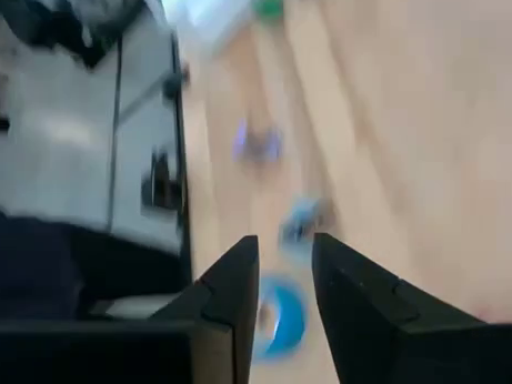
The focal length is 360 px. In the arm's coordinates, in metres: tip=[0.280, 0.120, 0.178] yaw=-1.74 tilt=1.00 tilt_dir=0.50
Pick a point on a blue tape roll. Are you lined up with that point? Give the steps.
Blue tape roll: at (281, 296)
Going straight down, the gripper lands at: (461, 287)
Error right in the image ≈ -0.126 m
Error up in the image ≈ -0.001 m
Image right, in the arm's axes = (cos(yaw), sin(yaw)) = (cos(-1.74), sin(-1.74)) = (-0.168, -0.986)
Image up, in the arm's axes = (-sin(yaw), cos(yaw)) = (0.986, -0.168)
Move = error right × image right + error up × image up = -0.126 × (-0.168, -0.986) + (-0.001) × (0.986, -0.168) = (0.020, 0.124) m
Target = tip + move = (0.280, 0.120) + (0.020, 0.124) = (0.300, 0.244) m
Length of the move = √(0.020² + 0.124²) = 0.126 m
Lined up (within 0.02 m)? 0.126 ≥ 0.02, so no
